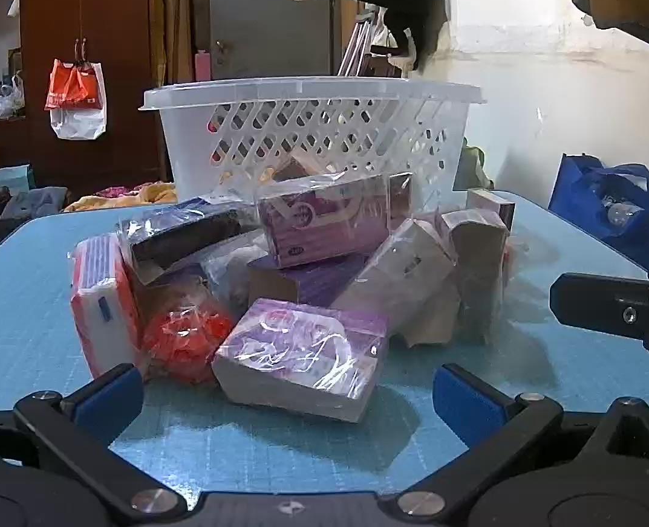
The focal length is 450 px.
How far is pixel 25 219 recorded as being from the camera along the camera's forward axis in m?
1.110

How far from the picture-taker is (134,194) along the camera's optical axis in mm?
1310

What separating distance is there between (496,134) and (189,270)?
1114 millimetres

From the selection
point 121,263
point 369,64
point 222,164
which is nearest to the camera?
point 121,263

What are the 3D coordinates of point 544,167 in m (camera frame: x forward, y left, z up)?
(0.942, -0.514, 0.220)

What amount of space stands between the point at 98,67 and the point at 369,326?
2454mm

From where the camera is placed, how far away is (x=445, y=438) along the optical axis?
0.570ft

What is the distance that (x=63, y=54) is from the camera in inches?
77.61

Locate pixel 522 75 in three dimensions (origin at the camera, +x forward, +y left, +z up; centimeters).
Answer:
(96.9, -49.6, 46.0)

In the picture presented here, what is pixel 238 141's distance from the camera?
31.6 centimetres

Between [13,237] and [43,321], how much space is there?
21.0 centimetres

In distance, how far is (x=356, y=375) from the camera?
0.169 meters

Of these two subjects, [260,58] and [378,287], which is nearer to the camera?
[378,287]

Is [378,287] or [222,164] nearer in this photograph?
[378,287]

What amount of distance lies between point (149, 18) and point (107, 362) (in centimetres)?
246.5

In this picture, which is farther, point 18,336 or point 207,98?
point 207,98

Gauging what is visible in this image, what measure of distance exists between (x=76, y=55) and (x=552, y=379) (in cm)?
259.6

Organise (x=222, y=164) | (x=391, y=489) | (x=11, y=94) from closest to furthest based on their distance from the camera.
1. (x=391, y=489)
2. (x=222, y=164)
3. (x=11, y=94)

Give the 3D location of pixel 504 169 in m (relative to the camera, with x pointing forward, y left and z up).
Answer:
(1.114, -0.480, 0.248)

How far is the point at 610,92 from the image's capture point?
0.696 m

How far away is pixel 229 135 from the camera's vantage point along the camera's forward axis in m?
0.312

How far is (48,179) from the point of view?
2.202 meters

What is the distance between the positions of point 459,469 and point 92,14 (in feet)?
8.656
